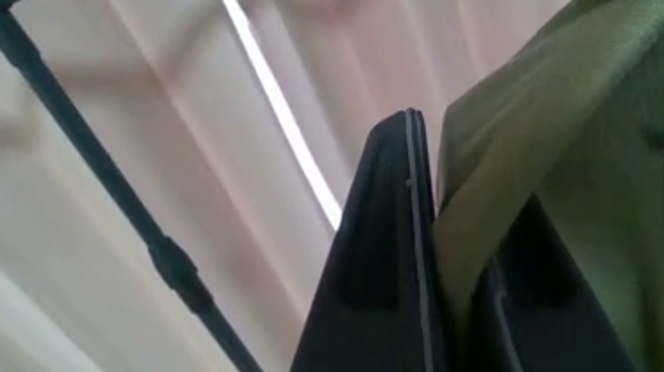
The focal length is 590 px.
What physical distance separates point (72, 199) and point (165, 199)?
11.4 cm

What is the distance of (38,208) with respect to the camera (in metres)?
0.76

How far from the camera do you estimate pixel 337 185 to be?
30.58 inches

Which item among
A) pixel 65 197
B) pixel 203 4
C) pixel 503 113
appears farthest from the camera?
pixel 65 197

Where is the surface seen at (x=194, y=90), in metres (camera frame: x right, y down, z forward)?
(-0.165, -0.117, 0.720)

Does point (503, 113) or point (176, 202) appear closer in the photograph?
point (503, 113)

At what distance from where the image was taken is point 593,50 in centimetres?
7.6

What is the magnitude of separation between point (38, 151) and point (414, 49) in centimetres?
47.1

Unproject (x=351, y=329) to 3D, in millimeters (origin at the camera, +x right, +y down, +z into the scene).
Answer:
(3, 19, 78)

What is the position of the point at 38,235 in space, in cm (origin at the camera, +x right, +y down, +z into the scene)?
(-36.3, 6.0, 76.8)

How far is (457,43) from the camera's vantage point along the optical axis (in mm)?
755

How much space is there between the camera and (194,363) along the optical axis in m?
0.99

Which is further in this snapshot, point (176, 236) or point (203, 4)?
point (176, 236)

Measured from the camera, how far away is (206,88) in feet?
2.34

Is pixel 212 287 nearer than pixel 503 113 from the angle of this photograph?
No

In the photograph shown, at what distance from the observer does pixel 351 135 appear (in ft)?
2.51

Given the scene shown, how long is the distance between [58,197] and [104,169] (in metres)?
0.27

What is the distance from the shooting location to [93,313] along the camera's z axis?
848 mm

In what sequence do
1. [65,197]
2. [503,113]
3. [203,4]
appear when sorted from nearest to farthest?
1. [503,113]
2. [203,4]
3. [65,197]

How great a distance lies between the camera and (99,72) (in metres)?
0.68

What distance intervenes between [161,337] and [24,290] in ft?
0.73

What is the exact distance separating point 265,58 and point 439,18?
224mm

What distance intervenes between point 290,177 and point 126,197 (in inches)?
10.10
